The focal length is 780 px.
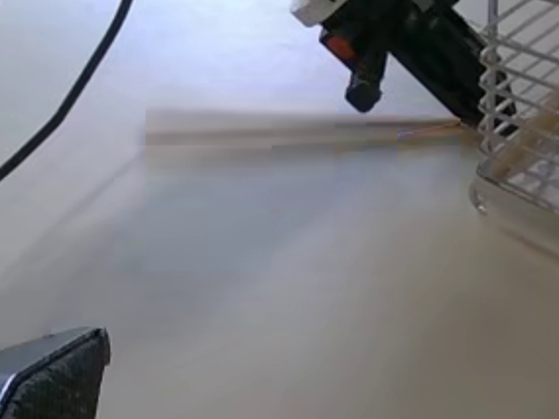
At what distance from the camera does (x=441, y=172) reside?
0.37 metres

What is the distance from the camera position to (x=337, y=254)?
1.121ft

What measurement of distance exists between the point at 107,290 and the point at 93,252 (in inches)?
1.10

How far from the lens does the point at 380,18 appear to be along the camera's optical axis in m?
0.36

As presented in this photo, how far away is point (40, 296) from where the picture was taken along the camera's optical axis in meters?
0.35

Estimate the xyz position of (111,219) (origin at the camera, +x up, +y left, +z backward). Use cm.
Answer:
(-0.5, 8.3, -38.3)

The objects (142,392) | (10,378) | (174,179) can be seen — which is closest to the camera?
(10,378)

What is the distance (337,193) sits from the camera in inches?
14.64

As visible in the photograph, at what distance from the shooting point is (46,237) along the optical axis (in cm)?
38.0

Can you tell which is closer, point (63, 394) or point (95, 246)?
point (63, 394)

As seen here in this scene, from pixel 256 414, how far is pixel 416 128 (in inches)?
7.23

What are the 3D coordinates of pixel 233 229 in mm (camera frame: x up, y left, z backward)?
(-10, 22, -365)

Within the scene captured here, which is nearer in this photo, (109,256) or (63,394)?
(63,394)

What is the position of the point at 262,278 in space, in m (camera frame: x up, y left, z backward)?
(-0.030, 0.007, -0.338)

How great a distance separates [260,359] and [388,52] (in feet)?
0.52

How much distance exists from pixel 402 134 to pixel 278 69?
99 mm

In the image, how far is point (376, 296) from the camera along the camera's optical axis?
320 mm

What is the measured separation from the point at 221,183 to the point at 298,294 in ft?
0.29

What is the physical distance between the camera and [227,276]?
1.123 feet

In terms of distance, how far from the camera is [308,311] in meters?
0.32

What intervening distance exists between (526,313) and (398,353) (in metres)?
0.05

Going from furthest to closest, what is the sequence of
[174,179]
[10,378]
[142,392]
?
[174,179] > [142,392] > [10,378]
